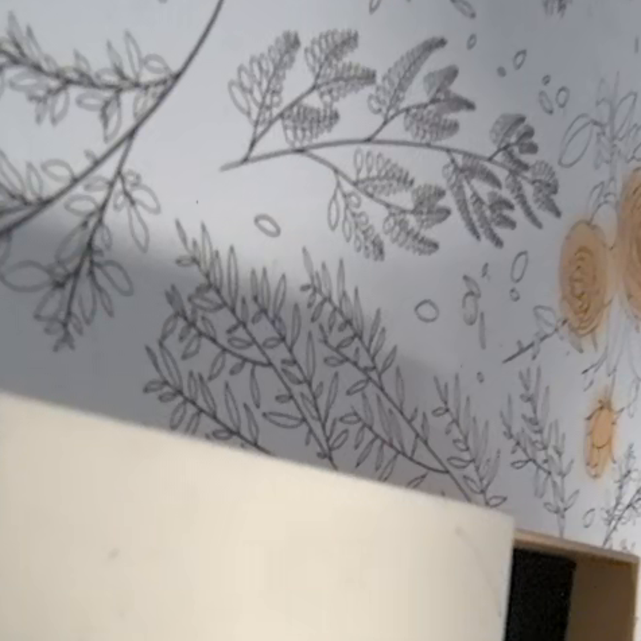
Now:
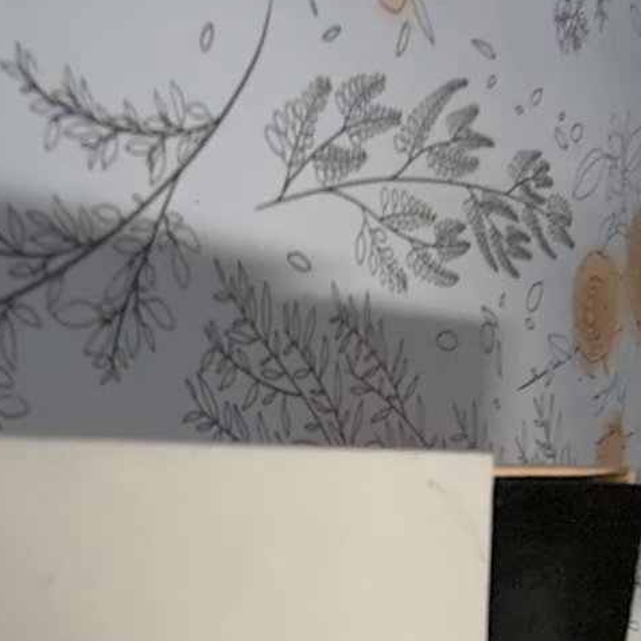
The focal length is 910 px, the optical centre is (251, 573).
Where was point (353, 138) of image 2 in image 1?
[324, 97]
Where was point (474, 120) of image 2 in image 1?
[453, 81]
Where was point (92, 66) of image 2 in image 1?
[37, 14]
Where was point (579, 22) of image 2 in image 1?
out of view
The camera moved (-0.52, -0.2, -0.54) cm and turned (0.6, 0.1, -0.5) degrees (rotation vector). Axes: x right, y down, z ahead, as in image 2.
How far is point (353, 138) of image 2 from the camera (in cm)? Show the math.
Match in image 1: (324, 97)
Lens distortion: small, but non-square pixels can throw off triangulation
Depth by eye ≈ 15.8 cm
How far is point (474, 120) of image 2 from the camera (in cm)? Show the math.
Match in image 1: (453, 81)
Lens distortion: small, but non-square pixels can throw off triangulation
Depth by eye ≈ 18.6 cm
